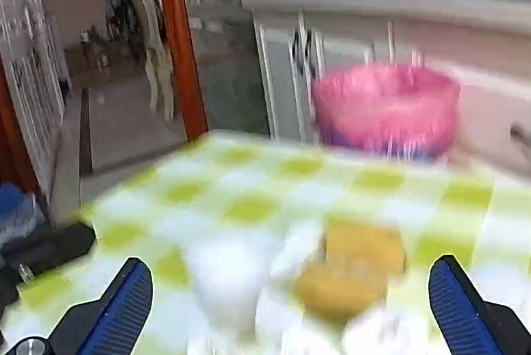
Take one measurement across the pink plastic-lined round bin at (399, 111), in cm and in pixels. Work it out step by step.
Real span ≈ 21.9 cm
Opposite edges: (315, 105), (457, 115)
Span in pixels = √((457 − 315)² + (115 − 105)²) = 142 px
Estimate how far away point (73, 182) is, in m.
2.125
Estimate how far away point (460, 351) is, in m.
0.094
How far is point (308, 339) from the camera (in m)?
0.249
